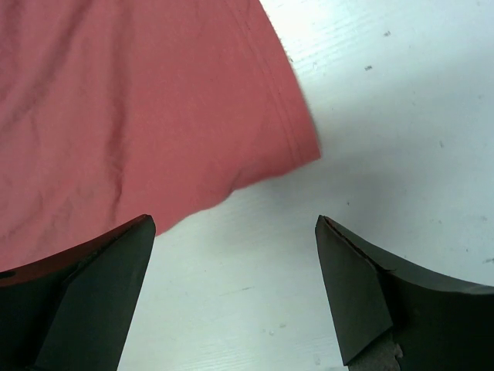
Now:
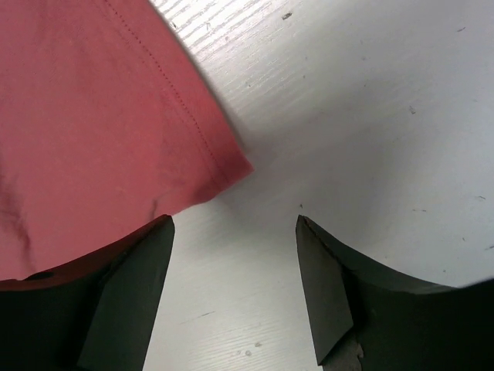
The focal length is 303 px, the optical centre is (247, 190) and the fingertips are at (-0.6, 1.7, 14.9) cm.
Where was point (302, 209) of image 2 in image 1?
[347, 207]
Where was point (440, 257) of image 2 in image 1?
[446, 264]
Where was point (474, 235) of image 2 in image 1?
[475, 248]
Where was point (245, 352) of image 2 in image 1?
[269, 331]
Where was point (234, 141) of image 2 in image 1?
[312, 133]
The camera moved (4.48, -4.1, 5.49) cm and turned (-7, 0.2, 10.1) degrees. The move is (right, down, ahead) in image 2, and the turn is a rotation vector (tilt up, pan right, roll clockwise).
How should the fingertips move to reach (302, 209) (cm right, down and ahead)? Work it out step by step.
Same point in image 1: (347, 207)
Lens distortion: small
With the camera's turn undone = (347, 207) rotated by (7, -0.2, -10.1) degrees = (344, 152)
Parallax in y = 152 - 209 = -57 px
Pixels from centre = 152 - 190 = -38 px
Depth = (focal length * move down - pixels from centre * move ahead) / parallax = (303 * (-4.1) - (-38) * 5.49) / (-57) = (-1242.3 - (-208.62)) / (-57) = -1033.68 / (-57) = 18.1 cm
Right of the camera = (x - centre x) * depth / focal length = (302 - 247) * 18.1 / 303 = 3.3 cm
Down from the camera = (y - centre y) * depth / focal length = (209 - 190) * 18.1 / 303 = 1.1 cm
From the fingertips = (right, down, depth) - fingertips = (3.3, 1.1, 18.1) - (-0.6, 1.7, 14.9) = (3.9, -0.6, 3.2) cm
Between the fingers? no
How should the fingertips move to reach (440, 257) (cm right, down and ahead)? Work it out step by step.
Same point in image 1: (446, 264)
Lens distortion: small
With the camera's turn undone = (446, 264) rotated by (7, -0.2, -10.1) degrees = (448, 191)
Parallax in y = 191 - 257 = -66 px
Pixels from centre = 191 - 190 = 1 px
Depth = (focal length * move down - pixels from centre * move ahead) / parallax = (303 * (-4.1) - 1 * 5.49) / (-66) = (-1242.3 - 5.49) / (-66) = -1247.79 / (-66) = 18.9 cm
Right of the camera ~ 12.2 cm
Down from the camera ~ 4.3 cm
From the fingertips = (right, down, depth) - fingertips = (12.2, 4.3, 18.9) - (-0.6, 1.7, 14.9) = (12.8, 2.6, 4.0) cm
Between the fingers? no
